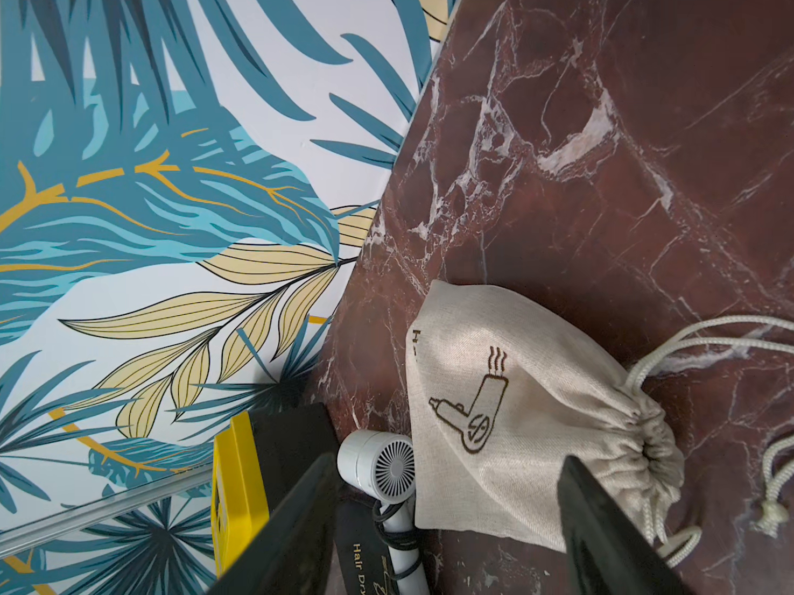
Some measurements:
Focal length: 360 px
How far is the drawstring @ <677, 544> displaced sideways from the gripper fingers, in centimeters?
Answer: Something like 14.0 centimeters right.
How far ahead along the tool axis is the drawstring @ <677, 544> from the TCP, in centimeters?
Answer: Roughly 6.5 centimeters ahead of the tips.
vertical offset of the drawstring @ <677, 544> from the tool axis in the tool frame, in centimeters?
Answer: For the arm to point straight at the drawstring @ <677, 544>, its up/down shift in the gripper frame is 15.0 centimeters down.
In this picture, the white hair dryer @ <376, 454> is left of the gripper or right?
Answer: Left, no doubt.
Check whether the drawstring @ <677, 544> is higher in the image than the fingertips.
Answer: No.
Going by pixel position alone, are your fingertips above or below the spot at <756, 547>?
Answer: The fingertips appear above the spot at <756, 547> in the camera image.
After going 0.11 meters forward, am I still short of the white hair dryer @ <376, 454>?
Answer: yes
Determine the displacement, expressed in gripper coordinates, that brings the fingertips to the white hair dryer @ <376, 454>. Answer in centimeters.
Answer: You'd move 7.9 centimeters left, 27.3 centimeters down and 21.6 centimeters forward.
